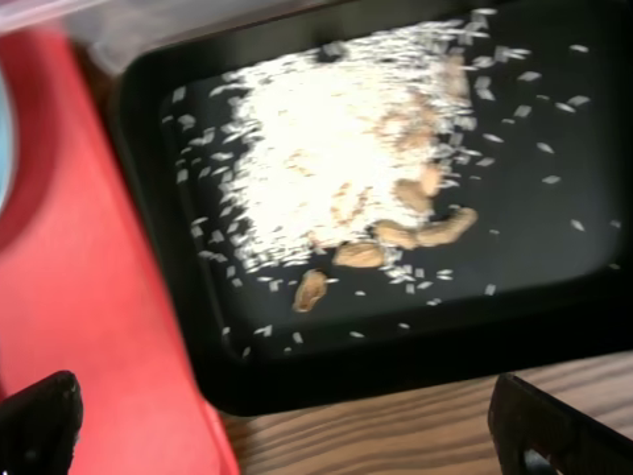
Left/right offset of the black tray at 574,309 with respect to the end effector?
16.3 centimeters to the right.
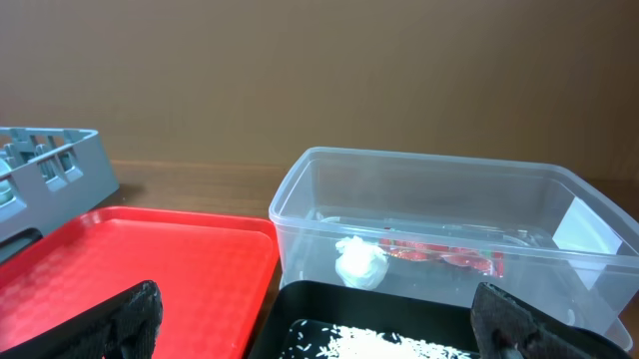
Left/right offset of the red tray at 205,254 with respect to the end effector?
13.6 centimeters to the left.
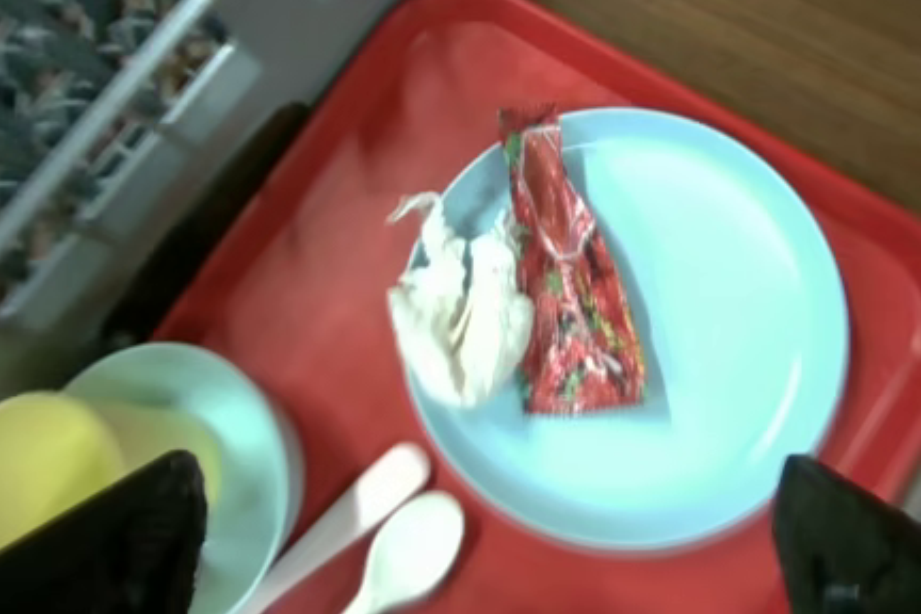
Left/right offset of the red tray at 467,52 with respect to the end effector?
1.2 centimeters to the left.
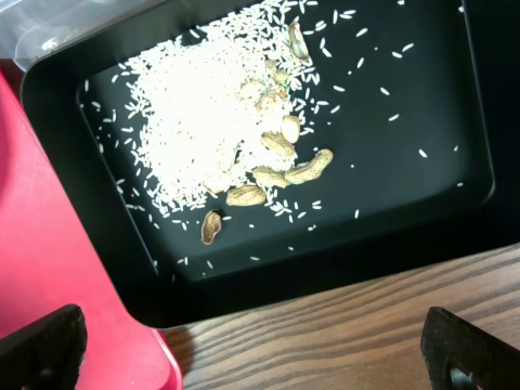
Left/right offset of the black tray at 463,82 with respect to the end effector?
12.5 centimeters to the right.
